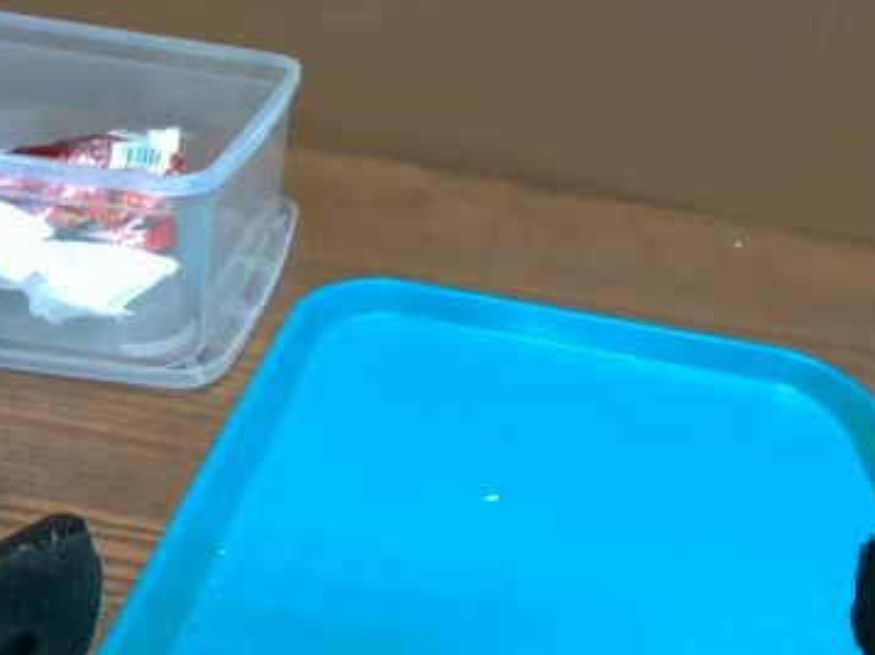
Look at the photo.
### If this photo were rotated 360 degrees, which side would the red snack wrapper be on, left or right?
left

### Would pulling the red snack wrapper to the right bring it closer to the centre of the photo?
yes

